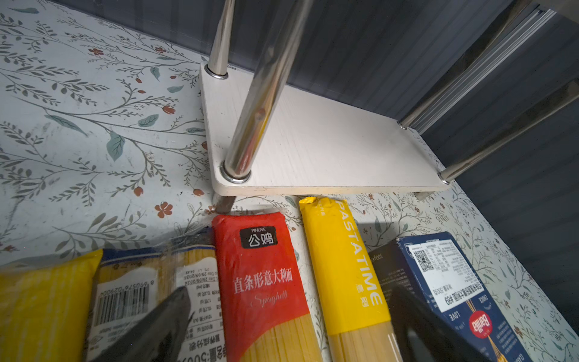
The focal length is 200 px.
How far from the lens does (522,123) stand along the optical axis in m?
0.34

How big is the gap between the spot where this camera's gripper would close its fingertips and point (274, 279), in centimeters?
10.4

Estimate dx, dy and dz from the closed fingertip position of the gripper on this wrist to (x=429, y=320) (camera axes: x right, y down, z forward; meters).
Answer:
(0.050, -0.005, -0.023)

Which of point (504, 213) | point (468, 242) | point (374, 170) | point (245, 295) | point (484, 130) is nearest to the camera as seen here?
point (245, 295)

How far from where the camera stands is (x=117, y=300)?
14.3cm

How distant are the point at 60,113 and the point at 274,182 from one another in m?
0.24

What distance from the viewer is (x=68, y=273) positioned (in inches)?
5.43

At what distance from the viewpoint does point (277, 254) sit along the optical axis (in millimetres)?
208

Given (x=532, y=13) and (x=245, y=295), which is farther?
(x=532, y=13)

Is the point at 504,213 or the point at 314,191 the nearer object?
the point at 314,191

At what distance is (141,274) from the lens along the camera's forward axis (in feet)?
0.51

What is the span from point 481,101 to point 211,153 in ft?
2.85

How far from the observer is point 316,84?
1.907 ft

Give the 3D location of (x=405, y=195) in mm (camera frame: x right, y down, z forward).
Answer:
(263, 31, 465)

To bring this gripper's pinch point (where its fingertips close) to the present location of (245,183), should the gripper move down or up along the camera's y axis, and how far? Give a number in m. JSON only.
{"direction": "up", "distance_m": 0.048}

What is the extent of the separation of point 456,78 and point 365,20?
9.23 inches

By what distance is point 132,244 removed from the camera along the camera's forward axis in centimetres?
18.4

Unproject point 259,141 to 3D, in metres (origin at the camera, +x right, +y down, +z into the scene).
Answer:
(-0.025, -0.030, 0.166)

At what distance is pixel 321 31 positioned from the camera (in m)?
0.47

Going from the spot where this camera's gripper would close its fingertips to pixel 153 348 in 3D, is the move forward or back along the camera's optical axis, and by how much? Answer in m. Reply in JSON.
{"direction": "back", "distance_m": 0.025}

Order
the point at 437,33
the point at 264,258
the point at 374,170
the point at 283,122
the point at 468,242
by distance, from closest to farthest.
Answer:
the point at 264,258, the point at 283,122, the point at 374,170, the point at 468,242, the point at 437,33

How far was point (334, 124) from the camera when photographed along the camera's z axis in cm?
35.3

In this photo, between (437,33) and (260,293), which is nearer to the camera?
(260,293)

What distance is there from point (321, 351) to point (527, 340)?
17.40 inches

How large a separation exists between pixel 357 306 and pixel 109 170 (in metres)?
0.29

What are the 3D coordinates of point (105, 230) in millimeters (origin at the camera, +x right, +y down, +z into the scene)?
(-163, 41, 180)

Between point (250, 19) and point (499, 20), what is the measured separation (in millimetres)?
455
